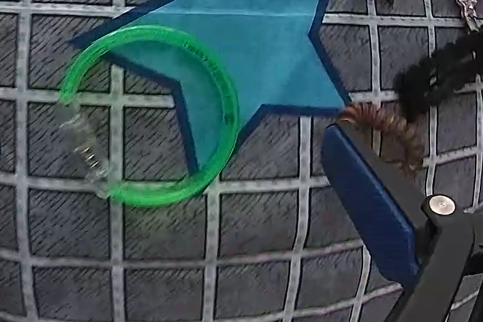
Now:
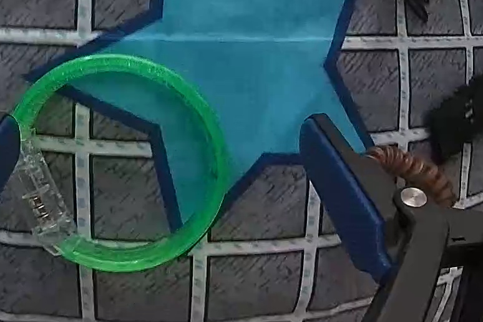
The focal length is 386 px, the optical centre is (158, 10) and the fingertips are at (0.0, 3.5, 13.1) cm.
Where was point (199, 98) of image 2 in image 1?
[213, 60]
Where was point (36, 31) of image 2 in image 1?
[78, 6]
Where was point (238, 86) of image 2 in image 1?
[242, 49]
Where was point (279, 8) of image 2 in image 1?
out of view
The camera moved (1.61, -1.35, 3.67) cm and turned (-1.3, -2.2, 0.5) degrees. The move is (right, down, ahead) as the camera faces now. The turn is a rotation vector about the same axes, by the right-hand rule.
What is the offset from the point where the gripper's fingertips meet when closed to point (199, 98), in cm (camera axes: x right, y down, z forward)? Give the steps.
In image 1: (213, 60)
Lens distortion: small
Corrected for the turn = (213, 60) rotated by (1.3, 2.2, -0.5) degrees = (228, 51)
Disparity in y = 51 - 98 = -47 px
Pixels from centre = 51 - 10 = 41 px
Depth = (focal length * move down - pixels from centre * move ahead) / disparity = (386 * (-1.35) - 41 * 3.67) / (-47) = (-521.1 - 150.47) / (-47) = -671.57 / (-47) = 14.3 cm
Right of the camera = (x - centre x) * depth / focal length = (199 - 158) * 14.3 / 386 = 1.5 cm
Down from the camera = (y - centre y) * depth / focal length = (98 - 10) * 14.3 / 386 = 3.3 cm
From the fingertips = (right, down, depth) - fingertips = (1.5, 3.3, 14.3) - (0.0, 3.5, 13.1) = (1.5, -0.2, 1.2) cm
Would closing now pinch that exact spot? maybe
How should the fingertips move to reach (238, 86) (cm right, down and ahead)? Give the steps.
In image 1: (242, 49)
Lens distortion: small
Corrected for the turn = (242, 49) rotated by (1.3, 2.2, -0.5) degrees = (258, 40)
Disparity in y = 40 - 86 = -46 px
Pixels from centre = 40 - 10 = 30 px
Depth = (focal length * move down - pixels from centre * move ahead) / disparity = (386 * (-1.35) - 30 * 3.67) / (-46) = (-521.1 - 110.1) / (-46) = -631.2 / (-46) = 13.7 cm
Right of the camera = (x - centre x) * depth / focal length = (238 - 158) * 13.7 / 386 = 2.8 cm
Down from the camera = (y - centre y) * depth / focal length = (86 - 10) * 13.7 / 386 = 2.7 cm
From the fingertips = (right, down, depth) - fingertips = (2.8, 2.7, 13.7) - (0.0, 3.5, 13.1) = (2.8, -0.8, 0.6) cm
Would closing now pinch that exact spot? maybe
